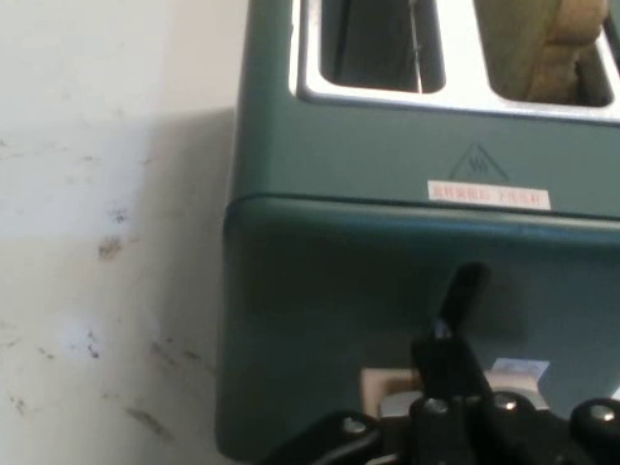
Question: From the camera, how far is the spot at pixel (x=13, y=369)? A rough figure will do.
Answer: Around 32 centimeters.

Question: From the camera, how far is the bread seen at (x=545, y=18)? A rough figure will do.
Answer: Around 23 centimeters.

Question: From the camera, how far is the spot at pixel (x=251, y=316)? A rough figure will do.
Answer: Around 21 centimeters.

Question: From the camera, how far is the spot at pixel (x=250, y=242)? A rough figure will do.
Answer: Around 19 centimeters.

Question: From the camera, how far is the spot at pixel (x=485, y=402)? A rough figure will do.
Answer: Around 14 centimeters.

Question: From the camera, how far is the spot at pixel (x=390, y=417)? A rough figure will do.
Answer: Around 14 centimeters.

